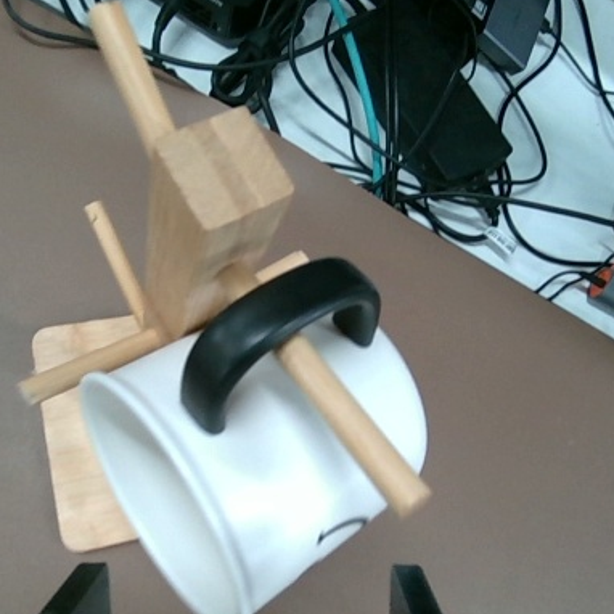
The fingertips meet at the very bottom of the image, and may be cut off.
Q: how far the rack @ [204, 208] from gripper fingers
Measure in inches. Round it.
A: The fingertips are 4 in from the rack @ [204, 208].
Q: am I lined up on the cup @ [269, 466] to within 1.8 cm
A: No
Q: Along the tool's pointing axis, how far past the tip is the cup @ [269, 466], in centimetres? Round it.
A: Roughly 1 cm ahead of the tips.
